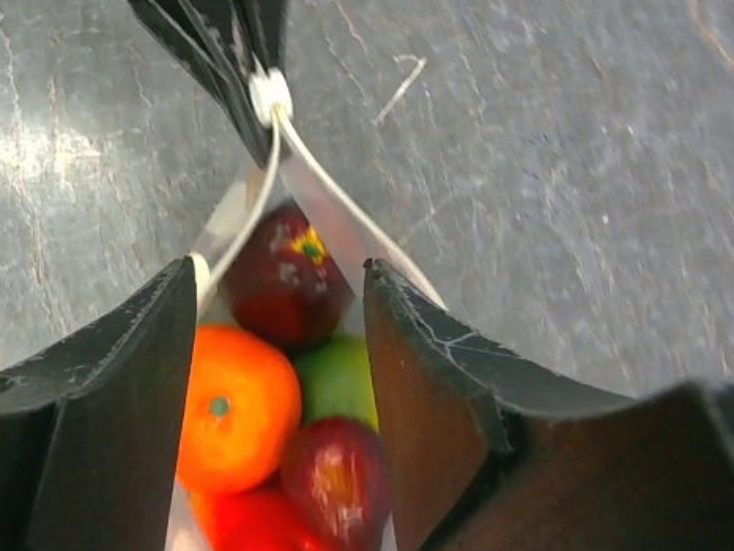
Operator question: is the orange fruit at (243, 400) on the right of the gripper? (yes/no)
No
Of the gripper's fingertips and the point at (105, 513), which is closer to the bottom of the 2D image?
The point at (105, 513)
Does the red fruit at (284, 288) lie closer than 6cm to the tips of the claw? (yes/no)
No
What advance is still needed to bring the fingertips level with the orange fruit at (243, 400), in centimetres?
2.3
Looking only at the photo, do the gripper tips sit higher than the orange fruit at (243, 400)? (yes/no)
Yes
